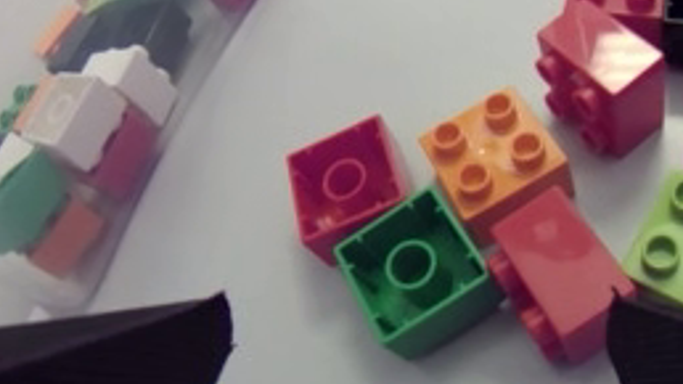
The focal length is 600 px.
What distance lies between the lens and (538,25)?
0.19 metres

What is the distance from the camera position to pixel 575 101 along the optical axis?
0.15 m

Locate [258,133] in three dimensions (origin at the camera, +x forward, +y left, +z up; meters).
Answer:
(0.227, 0.032, 0.022)

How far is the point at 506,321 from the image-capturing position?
0.501 ft

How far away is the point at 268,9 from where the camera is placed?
26.4 centimetres

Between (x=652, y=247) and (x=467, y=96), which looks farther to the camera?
(x=467, y=96)

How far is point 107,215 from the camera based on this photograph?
0.22m

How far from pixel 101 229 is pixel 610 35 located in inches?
7.50

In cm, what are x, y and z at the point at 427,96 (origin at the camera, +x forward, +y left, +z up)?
(20.0, -2.9, 3.2)

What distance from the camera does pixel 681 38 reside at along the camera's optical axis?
0.15m

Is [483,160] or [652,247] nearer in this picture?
[652,247]

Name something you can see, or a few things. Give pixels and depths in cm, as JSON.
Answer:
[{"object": "green brick", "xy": [411, 271], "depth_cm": 15.4}, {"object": "red brick", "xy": [562, 279], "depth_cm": 12.1}]

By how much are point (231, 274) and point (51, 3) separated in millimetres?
110

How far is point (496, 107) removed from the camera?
16.2 centimetres

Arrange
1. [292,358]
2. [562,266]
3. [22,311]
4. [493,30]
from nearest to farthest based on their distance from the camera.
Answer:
[562,266], [292,358], [493,30], [22,311]

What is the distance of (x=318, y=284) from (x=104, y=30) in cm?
11.9

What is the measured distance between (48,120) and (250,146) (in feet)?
0.25

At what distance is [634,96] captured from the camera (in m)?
0.14
